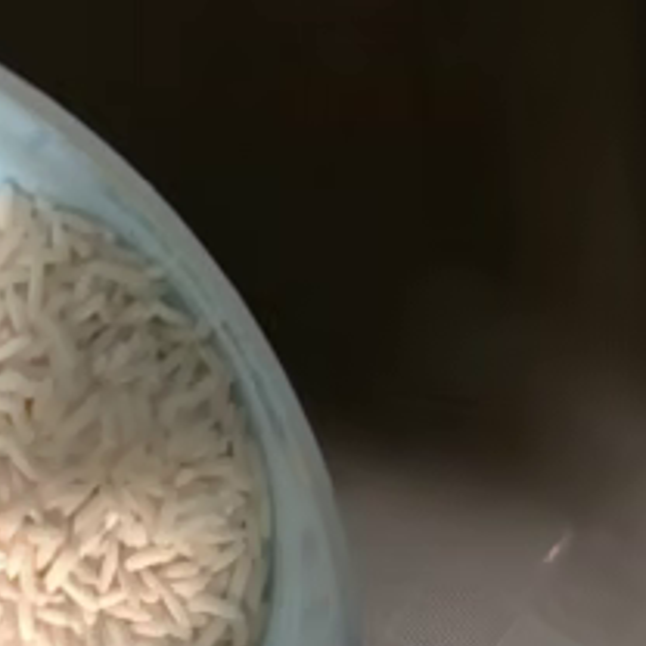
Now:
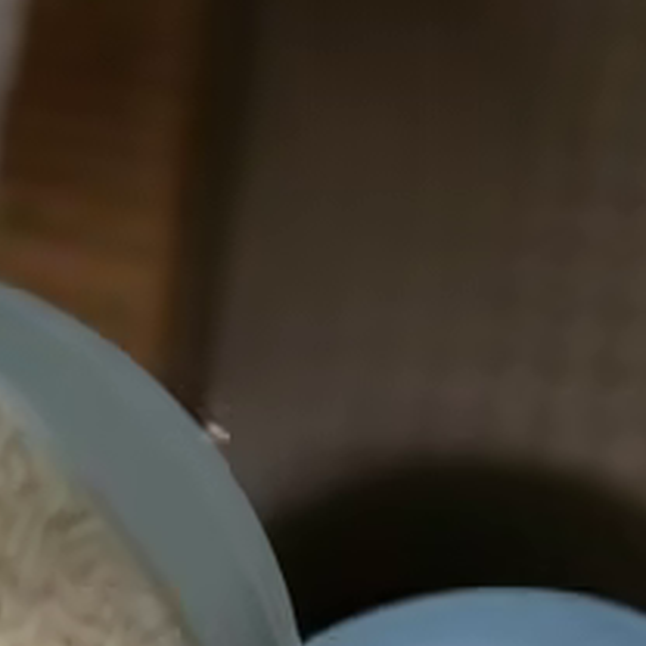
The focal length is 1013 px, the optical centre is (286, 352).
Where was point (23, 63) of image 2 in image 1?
out of view
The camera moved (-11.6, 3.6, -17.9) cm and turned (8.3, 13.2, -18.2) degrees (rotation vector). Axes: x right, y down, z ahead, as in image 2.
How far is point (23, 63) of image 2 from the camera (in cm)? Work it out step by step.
Same point in image 1: out of view, so can't triangulate
Depth ~ 28.5 cm
